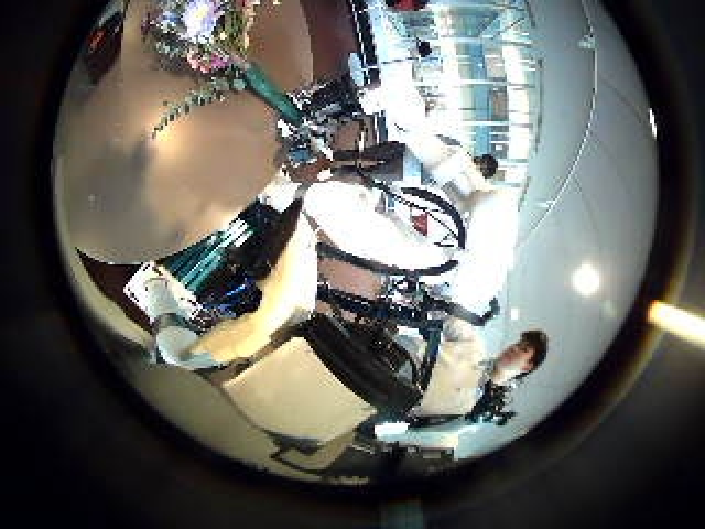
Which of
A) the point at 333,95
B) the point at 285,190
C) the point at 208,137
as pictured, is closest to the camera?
the point at 208,137

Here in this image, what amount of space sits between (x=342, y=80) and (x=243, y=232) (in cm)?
47.3

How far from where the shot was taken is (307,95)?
402 millimetres

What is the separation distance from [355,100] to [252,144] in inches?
10.24

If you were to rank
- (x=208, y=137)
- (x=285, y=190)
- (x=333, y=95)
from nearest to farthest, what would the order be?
(x=208, y=137) → (x=333, y=95) → (x=285, y=190)

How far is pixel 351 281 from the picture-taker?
98.71 inches

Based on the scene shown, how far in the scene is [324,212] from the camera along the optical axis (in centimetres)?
34.8

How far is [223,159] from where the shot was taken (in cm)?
28.9

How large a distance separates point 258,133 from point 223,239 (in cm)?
28.7

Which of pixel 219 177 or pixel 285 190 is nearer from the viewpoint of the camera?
pixel 219 177

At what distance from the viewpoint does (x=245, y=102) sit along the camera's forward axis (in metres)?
0.319

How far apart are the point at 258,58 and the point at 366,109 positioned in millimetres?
311

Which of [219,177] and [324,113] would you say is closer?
[219,177]

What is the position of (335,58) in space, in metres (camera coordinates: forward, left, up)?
(1.957, 0.263, 1.648)

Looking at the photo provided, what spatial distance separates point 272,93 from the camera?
0.345 meters

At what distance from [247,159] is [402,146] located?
54.52 inches

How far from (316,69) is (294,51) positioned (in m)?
1.483

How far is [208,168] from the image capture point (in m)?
0.259

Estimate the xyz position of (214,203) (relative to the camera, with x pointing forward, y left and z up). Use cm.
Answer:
(27.3, 28.6, -5.0)

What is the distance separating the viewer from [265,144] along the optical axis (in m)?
0.382

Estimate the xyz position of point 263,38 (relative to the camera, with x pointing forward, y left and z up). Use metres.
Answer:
(0.318, 0.245, 0.374)

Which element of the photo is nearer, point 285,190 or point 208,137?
point 208,137

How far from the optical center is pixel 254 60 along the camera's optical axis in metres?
0.315
